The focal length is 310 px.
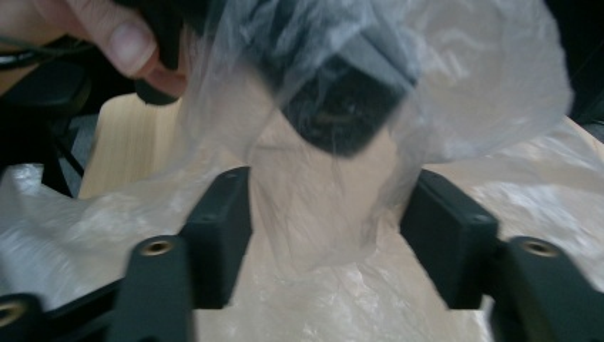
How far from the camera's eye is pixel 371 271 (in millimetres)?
271

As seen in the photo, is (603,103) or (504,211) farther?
(603,103)

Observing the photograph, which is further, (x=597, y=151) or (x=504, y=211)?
(x=597, y=151)

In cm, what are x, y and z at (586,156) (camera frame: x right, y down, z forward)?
(32.3, -1.7, 34.9)

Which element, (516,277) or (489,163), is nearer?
(516,277)

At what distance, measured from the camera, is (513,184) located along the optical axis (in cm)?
32.6

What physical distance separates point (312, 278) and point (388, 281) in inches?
2.55

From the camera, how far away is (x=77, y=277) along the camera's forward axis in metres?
0.237

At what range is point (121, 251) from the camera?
0.868 ft

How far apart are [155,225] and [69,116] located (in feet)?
0.503

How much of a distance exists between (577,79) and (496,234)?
4.614 feet

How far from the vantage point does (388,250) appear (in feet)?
0.928

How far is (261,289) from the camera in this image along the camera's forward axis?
0.263 metres

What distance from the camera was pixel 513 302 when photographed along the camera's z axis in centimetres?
6.2

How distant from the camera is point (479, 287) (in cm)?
7.4

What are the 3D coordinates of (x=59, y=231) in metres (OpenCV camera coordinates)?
(-0.214, 0.054, 0.271)

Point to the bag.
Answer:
(321,193)

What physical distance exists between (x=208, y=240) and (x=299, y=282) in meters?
0.212
